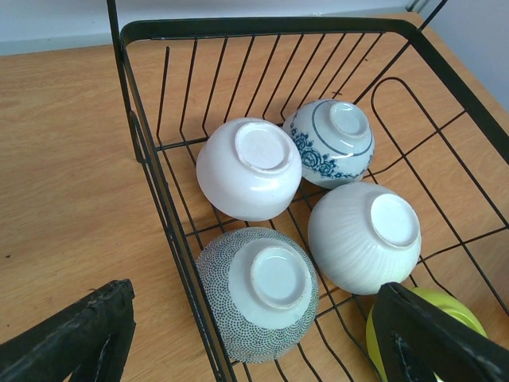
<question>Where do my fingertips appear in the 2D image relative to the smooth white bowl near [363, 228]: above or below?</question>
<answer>Below.</answer>
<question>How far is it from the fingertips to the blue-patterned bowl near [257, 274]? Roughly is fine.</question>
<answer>14 cm.</answer>
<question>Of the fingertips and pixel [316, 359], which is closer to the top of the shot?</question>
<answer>The fingertips.</answer>
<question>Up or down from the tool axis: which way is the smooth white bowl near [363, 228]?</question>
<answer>Down.</answer>
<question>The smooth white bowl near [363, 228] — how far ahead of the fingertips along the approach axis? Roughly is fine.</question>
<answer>17 cm.</answer>
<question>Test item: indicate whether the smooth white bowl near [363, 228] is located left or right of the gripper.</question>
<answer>Right.</answer>
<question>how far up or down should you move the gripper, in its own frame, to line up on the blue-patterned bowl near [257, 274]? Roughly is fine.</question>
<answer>9 cm down.</answer>
